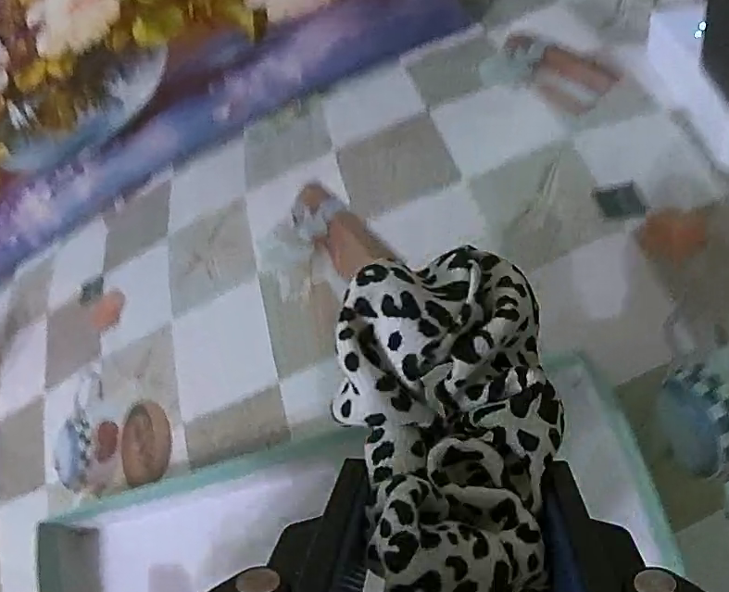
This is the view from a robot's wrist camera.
Pixel (x=89, y=547) vs pixel (x=527, y=82): is the first one nearer the camera? (Y/N) Y
Let me check the distance from pixel (x=527, y=82) to pixel (x=613, y=484). I need it in metres. No need to be exact. Number only. 0.24
I need the actual distance from pixel (x=622, y=372) to pixel (x=191, y=389), not the on-screen one. I need it in metres. No need to be exact. Number only. 0.22
Need to know if pixel (x=622, y=372) is further from the camera than pixel (x=457, y=274). (Y/N) Y
Quick check: how far is pixel (x=457, y=274) from pixel (x=668, y=323) in metres? No need to be exact. Number only. 0.14
